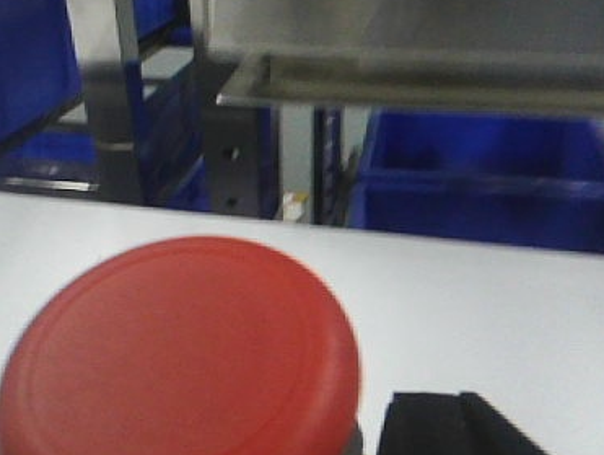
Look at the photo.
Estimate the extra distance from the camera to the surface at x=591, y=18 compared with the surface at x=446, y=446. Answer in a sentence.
Along the optical axis, the surface at x=591, y=18 is offset behind the surface at x=446, y=446 by 0.322m.

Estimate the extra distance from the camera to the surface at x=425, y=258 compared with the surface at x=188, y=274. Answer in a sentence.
Along the optical axis, the surface at x=425, y=258 is offset behind the surface at x=188, y=274 by 0.390m.

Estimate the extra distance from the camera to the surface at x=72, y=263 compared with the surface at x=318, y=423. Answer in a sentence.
Along the optical axis, the surface at x=72, y=263 is offset behind the surface at x=318, y=423 by 0.404m.

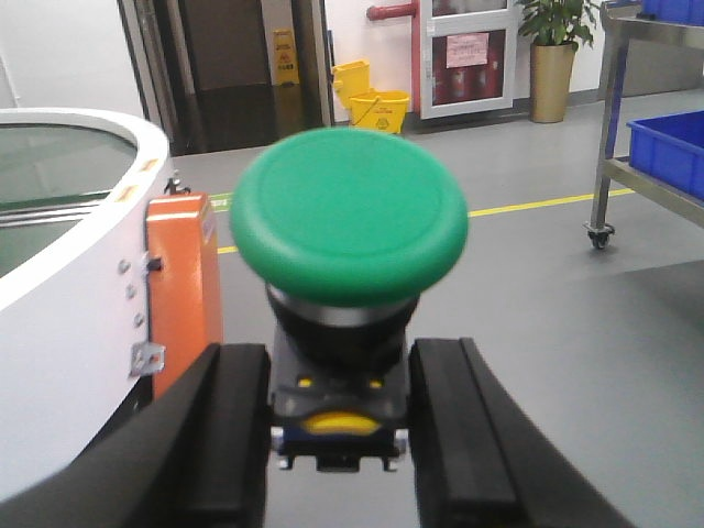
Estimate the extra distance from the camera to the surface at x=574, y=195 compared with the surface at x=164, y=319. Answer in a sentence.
Along the optical axis, the surface at x=574, y=195 is offset behind the surface at x=164, y=319 by 1.967m.

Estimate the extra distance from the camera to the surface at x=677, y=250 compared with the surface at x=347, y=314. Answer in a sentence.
Along the optical axis, the surface at x=677, y=250 is offset behind the surface at x=347, y=314 by 2.113m.

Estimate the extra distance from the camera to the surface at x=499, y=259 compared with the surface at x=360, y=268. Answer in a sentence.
Along the optical axis, the surface at x=499, y=259 is offset behind the surface at x=360, y=268 by 2.184m.

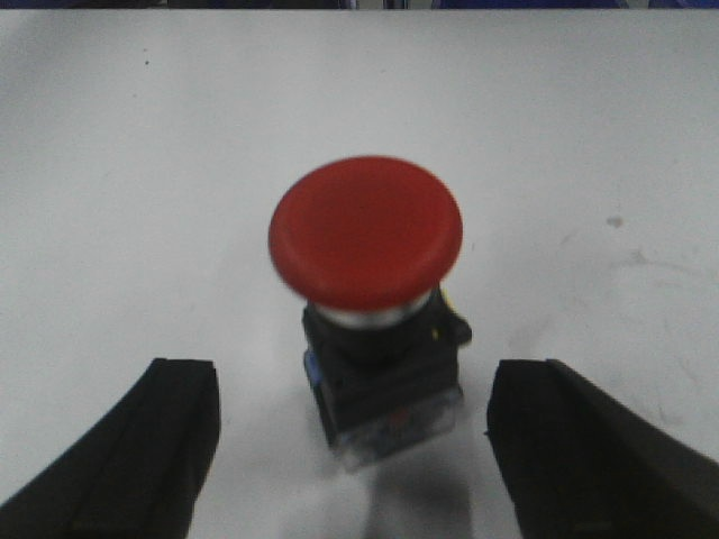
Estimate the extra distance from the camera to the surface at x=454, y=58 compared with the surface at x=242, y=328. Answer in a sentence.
Along the optical axis, the surface at x=454, y=58 is offset behind the surface at x=242, y=328 by 0.103m.

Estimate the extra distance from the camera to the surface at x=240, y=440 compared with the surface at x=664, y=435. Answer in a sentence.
Along the optical axis, the surface at x=240, y=440 is offset behind the surface at x=664, y=435 by 0.064m.

